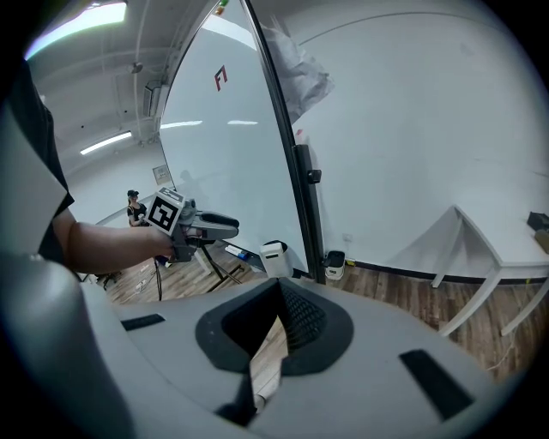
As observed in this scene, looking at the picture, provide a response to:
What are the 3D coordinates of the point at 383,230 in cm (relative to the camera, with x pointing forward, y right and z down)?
(90.9, 89.8, 11.4)

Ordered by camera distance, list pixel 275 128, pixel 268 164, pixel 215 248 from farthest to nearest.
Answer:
pixel 215 248
pixel 268 164
pixel 275 128

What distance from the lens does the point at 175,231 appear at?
0.707 feet

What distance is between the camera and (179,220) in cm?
22.0

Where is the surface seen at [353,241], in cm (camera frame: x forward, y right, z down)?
(112.6, 74.4, 23.8)

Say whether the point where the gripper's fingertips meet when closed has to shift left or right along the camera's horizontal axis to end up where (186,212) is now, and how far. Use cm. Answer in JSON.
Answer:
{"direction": "left", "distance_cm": 18.3}

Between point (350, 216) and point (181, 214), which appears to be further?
point (350, 216)

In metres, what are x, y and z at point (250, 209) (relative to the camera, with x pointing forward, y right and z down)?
(0.378, -0.078, -0.021)

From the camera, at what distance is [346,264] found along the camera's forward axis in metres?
1.262

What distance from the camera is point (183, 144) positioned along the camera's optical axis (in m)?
0.508

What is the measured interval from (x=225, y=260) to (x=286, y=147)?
2.068 metres

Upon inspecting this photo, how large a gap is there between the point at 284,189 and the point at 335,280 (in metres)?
1.268

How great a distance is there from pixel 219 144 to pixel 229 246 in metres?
0.436

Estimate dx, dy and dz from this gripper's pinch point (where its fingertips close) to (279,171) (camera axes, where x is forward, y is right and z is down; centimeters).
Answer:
(15.0, 1.3, -14.5)

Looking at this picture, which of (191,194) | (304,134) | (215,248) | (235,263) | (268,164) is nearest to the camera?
(268,164)

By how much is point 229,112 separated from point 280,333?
1339 mm

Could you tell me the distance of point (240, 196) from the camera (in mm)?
380

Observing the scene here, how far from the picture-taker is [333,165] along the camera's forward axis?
96.2 cm

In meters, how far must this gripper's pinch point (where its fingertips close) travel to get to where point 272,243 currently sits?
0.234

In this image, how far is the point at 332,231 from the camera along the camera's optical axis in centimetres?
123.4

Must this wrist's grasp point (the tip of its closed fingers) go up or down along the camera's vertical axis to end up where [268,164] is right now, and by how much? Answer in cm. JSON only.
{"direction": "up", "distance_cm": 16.5}

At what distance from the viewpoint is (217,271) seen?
1.363 meters

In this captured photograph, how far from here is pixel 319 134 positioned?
0.912m

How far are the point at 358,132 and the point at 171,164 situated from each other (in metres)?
1.386

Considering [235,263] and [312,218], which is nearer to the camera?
[312,218]

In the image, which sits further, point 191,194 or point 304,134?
point 304,134

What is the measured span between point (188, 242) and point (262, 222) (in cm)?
19.8
